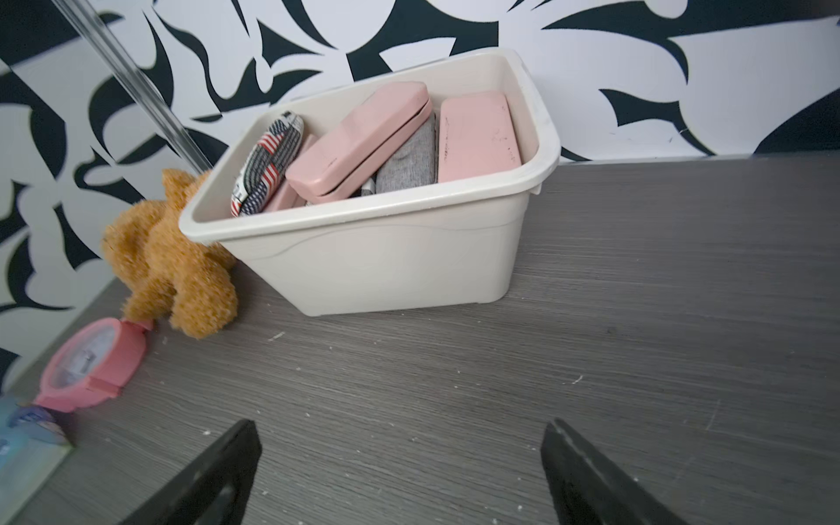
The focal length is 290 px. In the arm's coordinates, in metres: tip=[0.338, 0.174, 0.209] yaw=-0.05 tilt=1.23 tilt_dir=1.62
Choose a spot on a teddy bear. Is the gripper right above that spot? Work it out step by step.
Teddy bear: at (194, 278)
Spot straight below the gripper: (473, 508)
Offset right in the picture ≈ -0.312 m
Offset up in the picture ≈ 0.216 m
Picture right, in the arm's axes = (cos(yaw), sin(yaw)) = (cos(-0.05), sin(-0.05)) = (0.999, -0.050)
Picture up, in the arm's axes = (-sin(yaw), cos(yaw)) = (0.050, 0.999)
Move = offset right * picture right + offset up * picture up = -0.312 * (0.999, -0.050) + 0.216 * (0.050, 0.999) = (-0.301, 0.231) m
Goal = tip + move = (0.338, 0.174) + (-0.301, 0.231) = (0.037, 0.405) m
Length of the move = sqrt((-0.301)^2 + 0.231^2) = 0.379 m
Lined up (within 0.02 m)? 0.379 >= 0.02, so no
